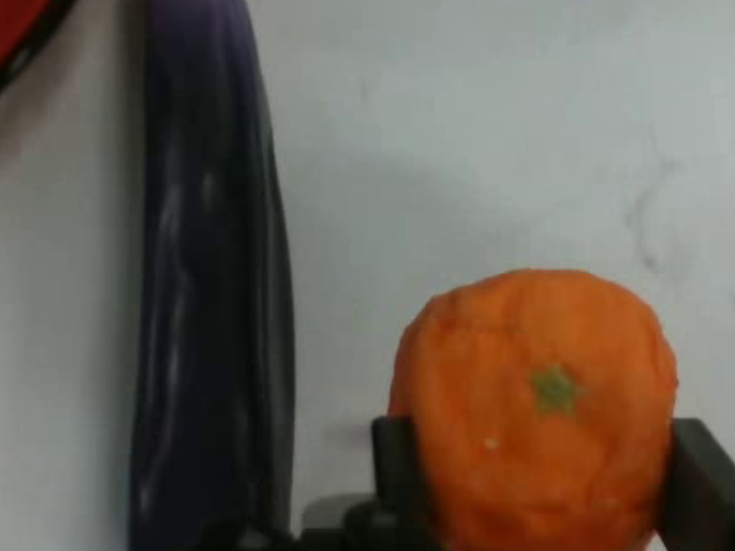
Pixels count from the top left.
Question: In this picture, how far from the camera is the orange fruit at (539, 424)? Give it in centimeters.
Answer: Around 16.9 centimeters.

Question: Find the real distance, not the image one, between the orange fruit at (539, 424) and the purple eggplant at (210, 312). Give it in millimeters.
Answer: Around 116 millimeters.

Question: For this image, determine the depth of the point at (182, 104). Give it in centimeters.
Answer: Around 27.8 centimeters.

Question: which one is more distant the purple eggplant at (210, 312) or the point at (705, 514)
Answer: The purple eggplant at (210, 312).

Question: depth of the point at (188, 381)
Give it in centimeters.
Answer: Around 26.1 centimeters.

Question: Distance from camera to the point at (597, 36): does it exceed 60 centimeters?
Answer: No.

